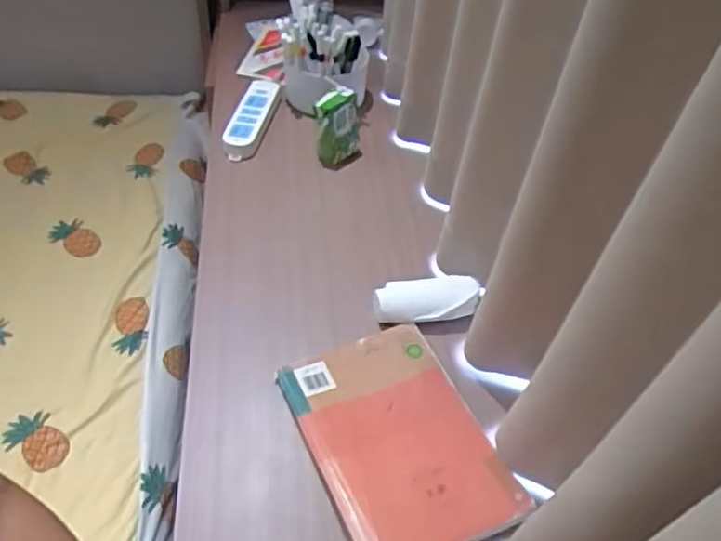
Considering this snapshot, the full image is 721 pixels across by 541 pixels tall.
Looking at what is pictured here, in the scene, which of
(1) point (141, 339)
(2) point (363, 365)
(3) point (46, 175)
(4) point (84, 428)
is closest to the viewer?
(2) point (363, 365)

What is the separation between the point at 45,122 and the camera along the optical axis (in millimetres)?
1566

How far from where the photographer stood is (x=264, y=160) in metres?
1.215

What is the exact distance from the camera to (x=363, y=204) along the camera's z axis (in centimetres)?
118.7

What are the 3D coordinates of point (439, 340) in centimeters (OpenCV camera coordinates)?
(10.2, 9.0, 77.7)

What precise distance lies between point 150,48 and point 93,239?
0.615 meters

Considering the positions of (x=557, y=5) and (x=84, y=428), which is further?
(x=84, y=428)

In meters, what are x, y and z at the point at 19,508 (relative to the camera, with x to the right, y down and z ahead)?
(-0.224, 0.156, 0.397)

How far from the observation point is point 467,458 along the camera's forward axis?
2.069 ft

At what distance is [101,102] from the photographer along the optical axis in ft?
5.311

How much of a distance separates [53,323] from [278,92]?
648mm

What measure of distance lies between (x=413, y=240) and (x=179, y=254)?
53.7 cm

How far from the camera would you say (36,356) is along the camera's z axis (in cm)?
115.6

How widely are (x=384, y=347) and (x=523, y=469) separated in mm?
209

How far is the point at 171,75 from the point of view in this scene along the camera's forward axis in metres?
1.685

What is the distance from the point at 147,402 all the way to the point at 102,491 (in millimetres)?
188

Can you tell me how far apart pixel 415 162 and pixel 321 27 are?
0.297 m

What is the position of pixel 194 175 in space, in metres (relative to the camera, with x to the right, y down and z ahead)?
(-0.428, -0.246, 1.559)

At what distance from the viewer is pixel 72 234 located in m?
1.341

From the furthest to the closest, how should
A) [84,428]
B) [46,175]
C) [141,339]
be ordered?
[46,175]
[141,339]
[84,428]

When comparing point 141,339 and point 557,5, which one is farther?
point 141,339

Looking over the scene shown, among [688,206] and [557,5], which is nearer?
[688,206]

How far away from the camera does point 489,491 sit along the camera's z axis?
60.5cm
